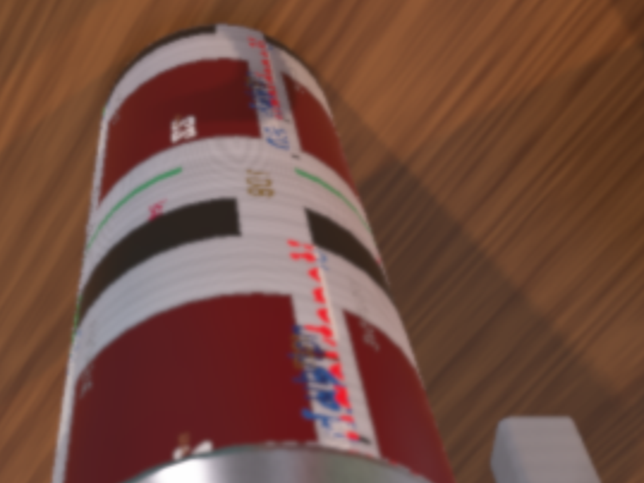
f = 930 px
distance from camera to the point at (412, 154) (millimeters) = 232
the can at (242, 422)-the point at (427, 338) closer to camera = can at (242, 422)
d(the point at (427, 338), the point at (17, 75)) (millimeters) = 133
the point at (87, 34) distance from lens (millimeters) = 202
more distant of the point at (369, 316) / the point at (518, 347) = point at (518, 347)
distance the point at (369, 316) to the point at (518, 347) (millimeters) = 155
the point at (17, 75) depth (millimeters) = 205
